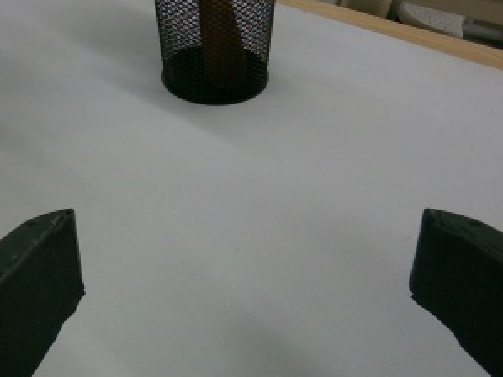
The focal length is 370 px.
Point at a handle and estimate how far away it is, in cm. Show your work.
Pixel: (222, 39)
Edges: (202, 44), (241, 40)
Span in the image = √((241 − 202)² + (44 − 40)²) = 39 px
Physical span ≈ 2.5 cm
Distance = focal length × physical span / span in the image = 370 × 2.5 / 39 = 23.7 cm
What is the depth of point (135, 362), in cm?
14.3
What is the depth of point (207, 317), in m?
0.156
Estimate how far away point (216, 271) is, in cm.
17.1
